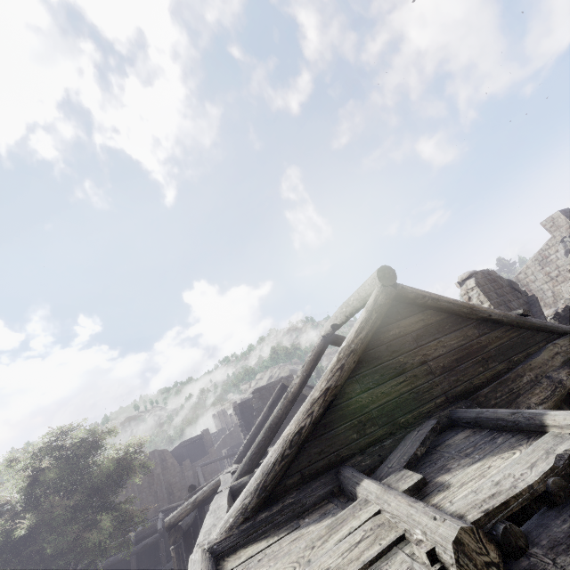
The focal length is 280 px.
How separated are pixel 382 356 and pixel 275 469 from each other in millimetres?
2662

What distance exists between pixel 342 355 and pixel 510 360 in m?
3.71

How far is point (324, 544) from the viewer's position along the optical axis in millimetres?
3023

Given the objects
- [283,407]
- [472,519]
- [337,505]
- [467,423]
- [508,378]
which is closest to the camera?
[472,519]

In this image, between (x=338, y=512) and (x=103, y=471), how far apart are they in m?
17.3

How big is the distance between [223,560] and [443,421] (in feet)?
12.8

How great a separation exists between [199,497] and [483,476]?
1158 centimetres

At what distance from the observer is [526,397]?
533 cm

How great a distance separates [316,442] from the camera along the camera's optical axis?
454 centimetres

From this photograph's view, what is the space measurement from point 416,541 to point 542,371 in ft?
16.7

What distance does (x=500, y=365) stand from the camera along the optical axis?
18.9 ft

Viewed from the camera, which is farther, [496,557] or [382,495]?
[382,495]

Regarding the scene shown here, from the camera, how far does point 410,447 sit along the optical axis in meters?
4.21

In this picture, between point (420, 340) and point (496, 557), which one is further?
point (420, 340)

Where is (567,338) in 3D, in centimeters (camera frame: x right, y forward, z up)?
(622, 627, -119)

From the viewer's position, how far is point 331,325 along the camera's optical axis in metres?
9.05

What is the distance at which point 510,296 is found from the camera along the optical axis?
11.1m

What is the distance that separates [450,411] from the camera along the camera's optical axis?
16.5ft

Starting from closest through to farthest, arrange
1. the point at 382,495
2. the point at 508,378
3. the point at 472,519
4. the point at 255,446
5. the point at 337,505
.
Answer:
the point at 472,519
the point at 382,495
the point at 337,505
the point at 508,378
the point at 255,446

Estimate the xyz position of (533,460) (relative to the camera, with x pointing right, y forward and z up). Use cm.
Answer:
(267, 306, -188)

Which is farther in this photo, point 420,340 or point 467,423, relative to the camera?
point 420,340

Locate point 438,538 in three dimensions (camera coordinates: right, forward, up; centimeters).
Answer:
(129, 239, -213)

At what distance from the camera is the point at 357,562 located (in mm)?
2635
